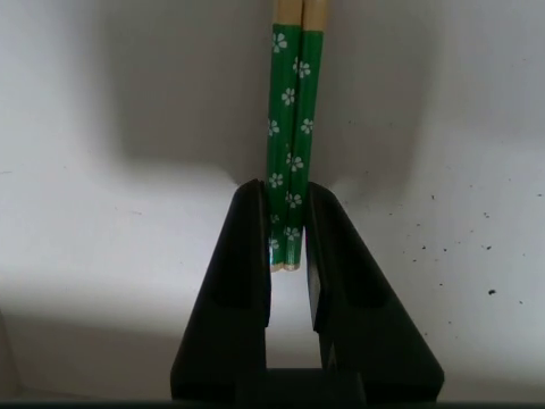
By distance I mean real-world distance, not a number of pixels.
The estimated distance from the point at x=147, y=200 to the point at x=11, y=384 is 127 millimeters.
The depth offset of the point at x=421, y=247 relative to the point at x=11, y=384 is -36 millimeters.
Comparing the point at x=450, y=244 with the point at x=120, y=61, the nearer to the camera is the point at x=120, y=61.
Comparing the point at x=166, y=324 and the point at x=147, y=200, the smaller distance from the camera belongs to the point at x=147, y=200.
